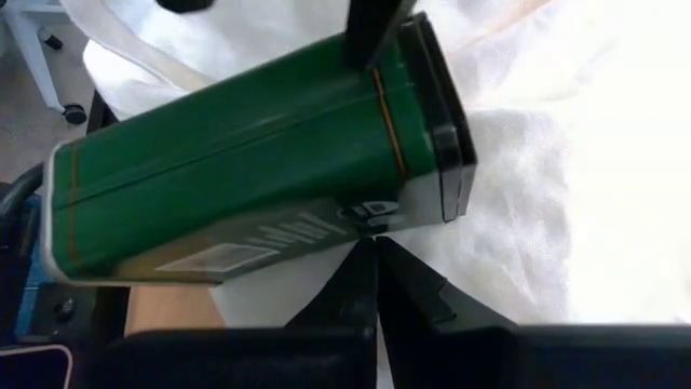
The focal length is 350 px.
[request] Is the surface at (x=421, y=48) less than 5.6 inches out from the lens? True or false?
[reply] true
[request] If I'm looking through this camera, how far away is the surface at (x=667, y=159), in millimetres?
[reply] 113
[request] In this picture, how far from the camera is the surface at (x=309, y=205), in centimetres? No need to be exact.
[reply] 7
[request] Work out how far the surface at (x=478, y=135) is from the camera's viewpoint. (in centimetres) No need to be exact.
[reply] 12
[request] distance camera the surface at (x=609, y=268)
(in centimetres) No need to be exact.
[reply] 11
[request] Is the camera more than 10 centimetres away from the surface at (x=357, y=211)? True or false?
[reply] false
